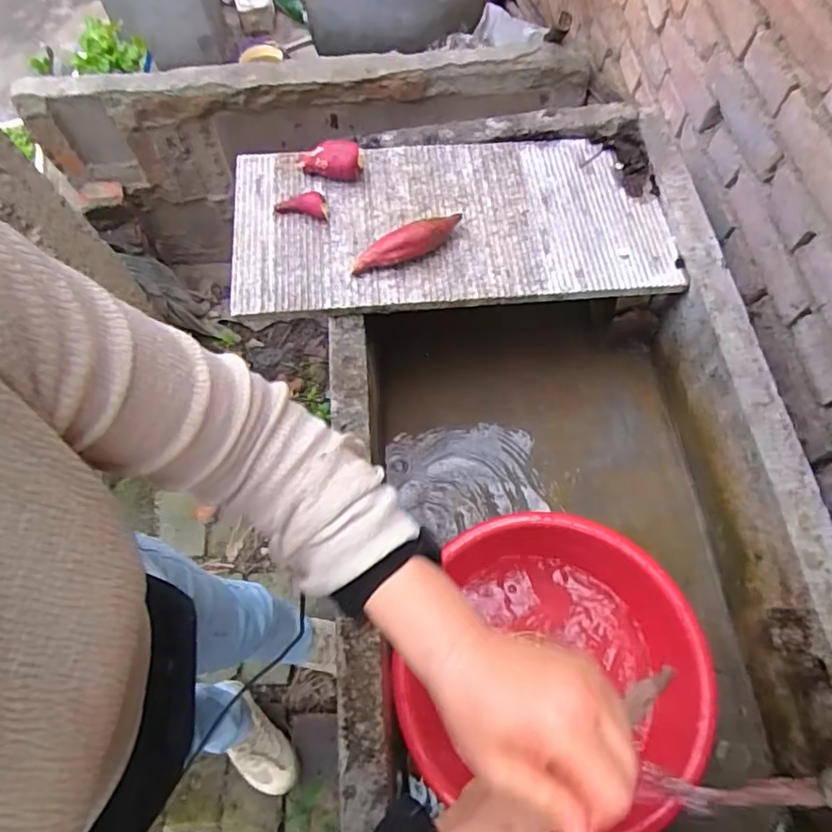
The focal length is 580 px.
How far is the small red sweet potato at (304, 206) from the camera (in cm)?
78.7
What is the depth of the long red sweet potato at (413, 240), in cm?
75.3
